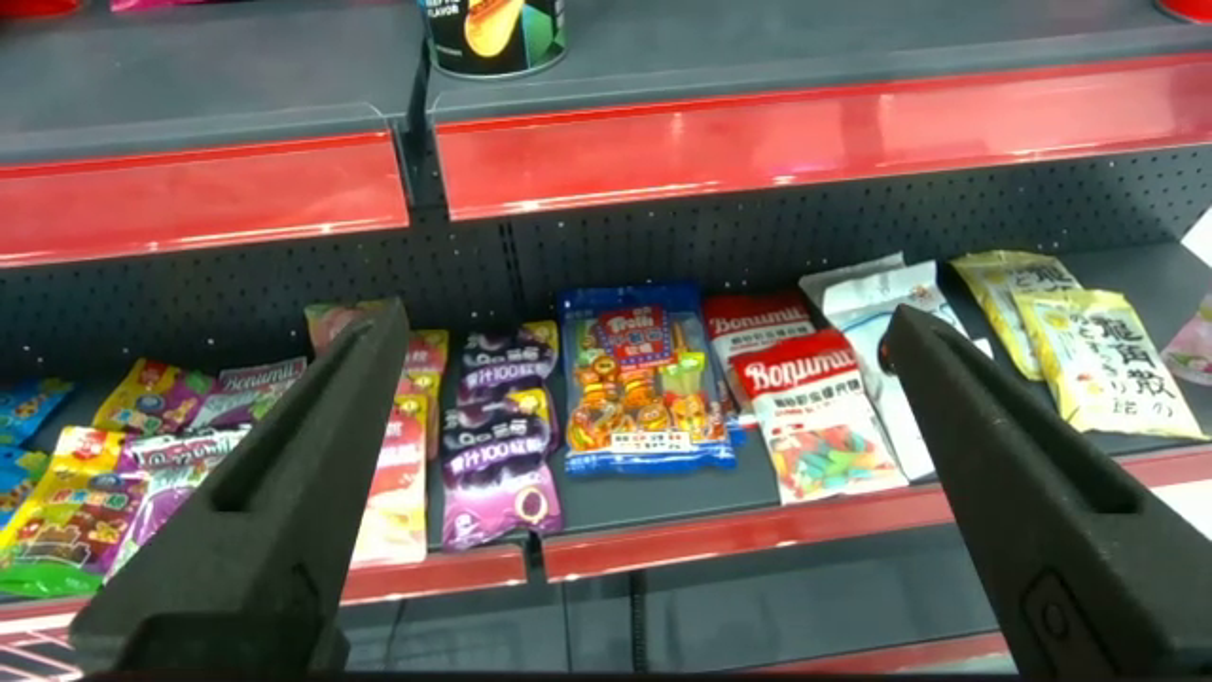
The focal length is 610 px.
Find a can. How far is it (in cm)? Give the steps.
Location: (495, 36)
Endpoints: (428, 38), (563, 38)
Apparent size = 563 − 428 = 135 px
Real size ≈ 6.0 cm
Depth = focal length × real size ÷ apparent size = 610 × 6.0 ÷ 135 = 27.1 cm
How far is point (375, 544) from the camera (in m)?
0.56
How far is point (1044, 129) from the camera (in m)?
0.27
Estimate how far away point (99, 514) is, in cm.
58.4
